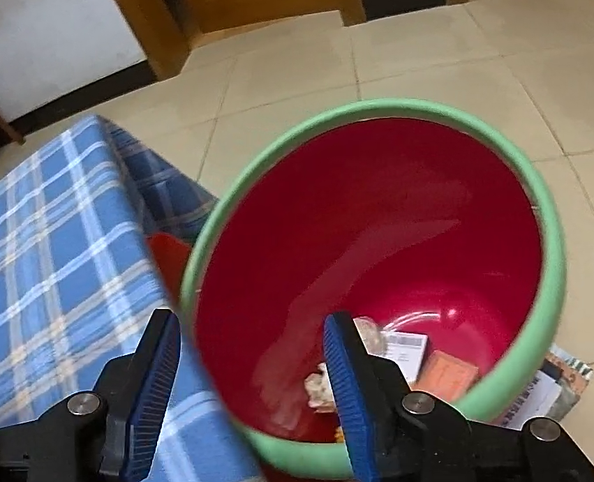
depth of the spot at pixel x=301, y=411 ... 368 millimeters
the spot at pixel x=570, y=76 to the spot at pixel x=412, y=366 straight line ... 1121 millimeters
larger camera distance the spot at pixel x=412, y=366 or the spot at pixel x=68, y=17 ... The spot at pixel x=68, y=17
